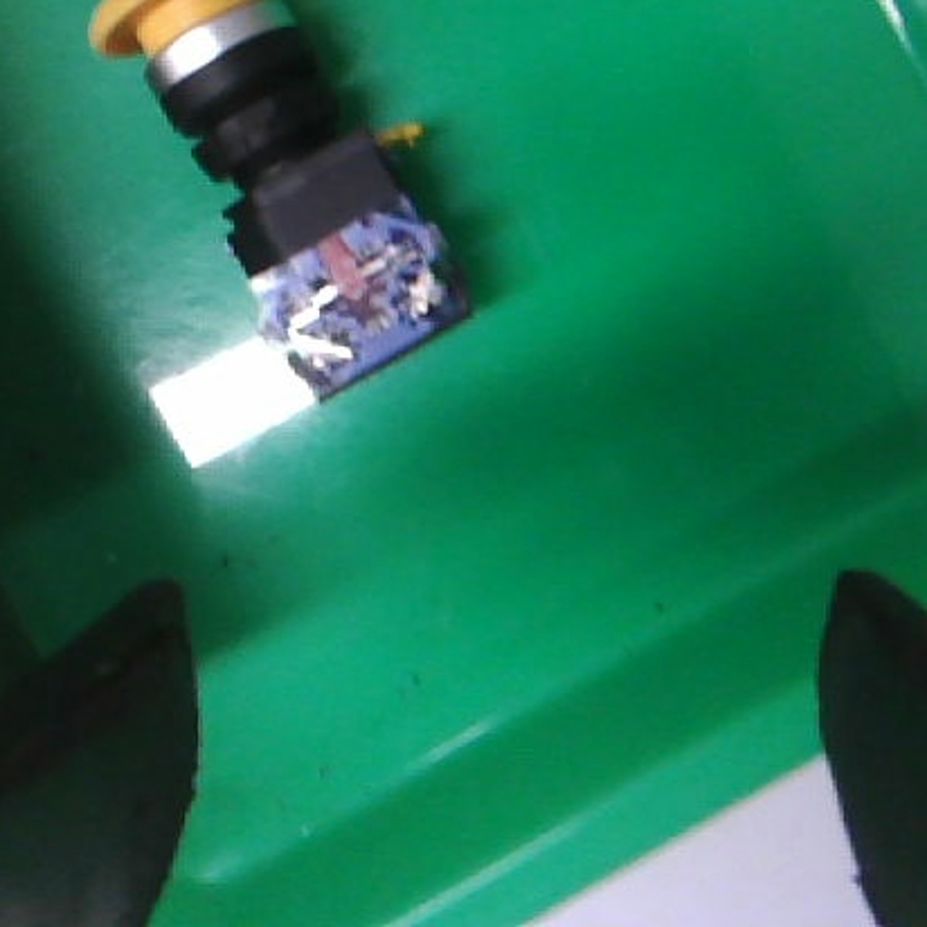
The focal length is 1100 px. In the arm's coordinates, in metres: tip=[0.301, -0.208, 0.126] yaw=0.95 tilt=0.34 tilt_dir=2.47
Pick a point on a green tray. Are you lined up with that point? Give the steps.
Green tray: at (802, 172)
Where the gripper would land: (521, 505)
Gap right in the picture ≈ 0.059 m
Gap up in the picture ≈ 0.068 m
Picture right, in the arm's axes = (cos(yaw), sin(yaw)) = (cos(0.95), sin(0.95)) = (0.582, 0.813)
Picture up, in the arm's axes = (-sin(yaw), cos(yaw)) = (-0.813, 0.582)
Move = gap right × picture right + gap up × picture up = 0.059 × (0.582, 0.813) + 0.068 × (-0.813, 0.582) = (-0.021, 0.088) m
New position = tip + move = (0.301, -0.208) + (-0.021, 0.088) = (0.280, -0.120) m
Length of the move = √((-0.021)² + 0.088²) = 0.090 m
Lined up (within 0.02 m)? 0.090 ≥ 0.02, so no
